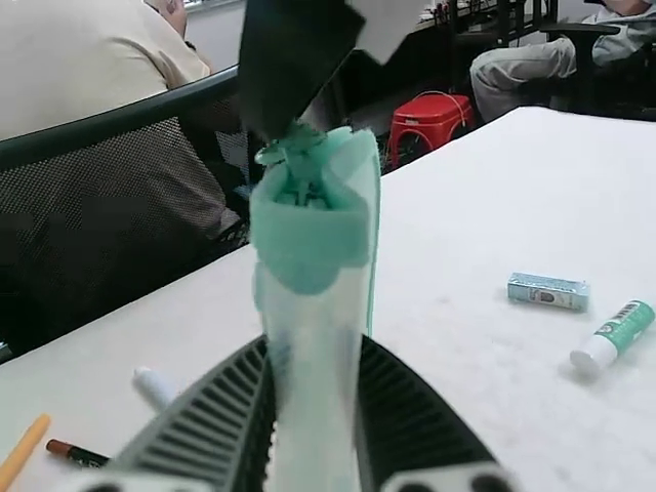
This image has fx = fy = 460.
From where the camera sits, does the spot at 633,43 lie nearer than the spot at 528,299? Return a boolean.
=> false
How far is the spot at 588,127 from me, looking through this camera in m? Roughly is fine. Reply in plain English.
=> About 0.57 metres from the camera.
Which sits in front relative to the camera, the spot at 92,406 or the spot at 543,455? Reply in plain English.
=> I'd say the spot at 543,455.
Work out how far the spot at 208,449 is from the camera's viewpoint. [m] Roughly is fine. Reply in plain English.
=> Roughly 0.09 metres from the viewpoint.
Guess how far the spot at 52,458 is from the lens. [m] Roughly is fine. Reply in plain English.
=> Estimated at 0.35 metres.
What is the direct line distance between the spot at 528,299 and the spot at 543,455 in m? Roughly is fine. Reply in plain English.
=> Somewhere around 0.12 metres.
